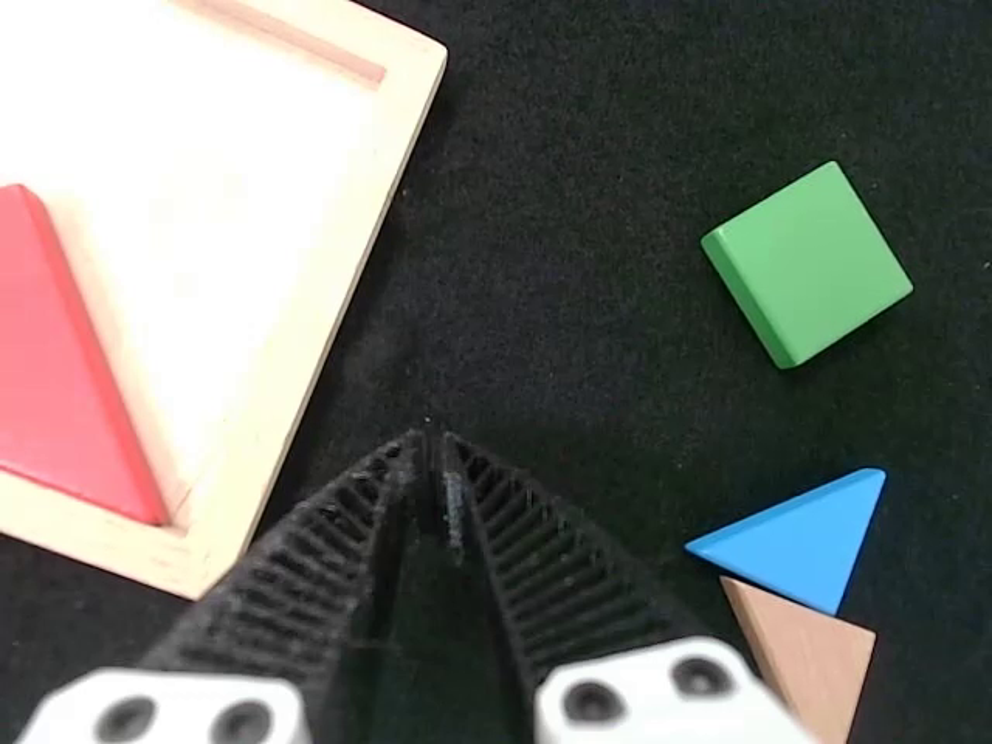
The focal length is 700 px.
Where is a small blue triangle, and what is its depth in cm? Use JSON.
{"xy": [797, 549], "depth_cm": 15.2}
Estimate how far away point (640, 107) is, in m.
0.168
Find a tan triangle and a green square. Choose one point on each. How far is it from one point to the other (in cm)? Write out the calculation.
Tan triangle: pixel (811, 654), depth ≈ 14.9 cm
Green square: pixel (803, 259), depth ≈ 16.0 cm
Gap in the image plane ≈ 8.5 cm
Depth gap = 16.0 - 14.9 = 1.1 cm
Total distance = sqrt(gap in the image plane^2 + depth gap^2) = sqrt(8.5^2 + 1.1^2) = 8.6 cm
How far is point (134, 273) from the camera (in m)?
0.143
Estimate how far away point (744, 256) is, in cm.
15.8
